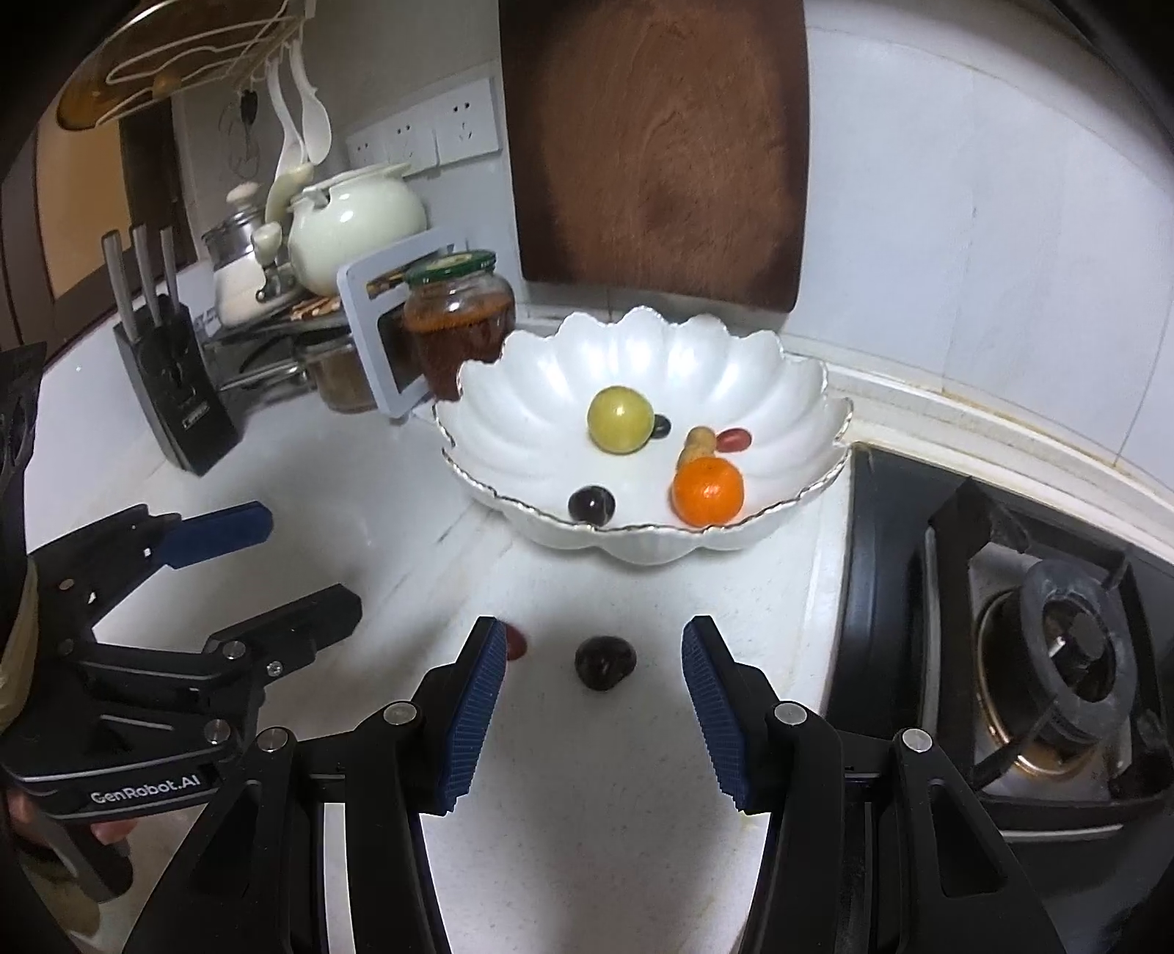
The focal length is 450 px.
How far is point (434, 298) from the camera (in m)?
0.33
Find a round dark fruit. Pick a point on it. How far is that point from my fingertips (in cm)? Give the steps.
Where the fingertips would meet: at (596, 629), depth ≈ 12.9 cm
Round dark fruit: at (605, 660), depth ≈ 20.4 cm
Ahead = object depth - fingertip depth = 20.4 - 12.9 = 7.5 cm
Right of the fingertips ≈ 0.5 cm
Down from the fingertips ≈ 3.7 cm
Straight-line distance = √(ahead² + right² + down²) = √(7.5² + 0.5² + 3.7²) = 8.4 cm
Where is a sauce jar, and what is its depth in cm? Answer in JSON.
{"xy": [458, 310], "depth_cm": 33.7}
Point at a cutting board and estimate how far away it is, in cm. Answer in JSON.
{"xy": [658, 120], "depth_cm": 26.2}
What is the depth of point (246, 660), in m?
0.09
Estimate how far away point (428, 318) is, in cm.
33.9
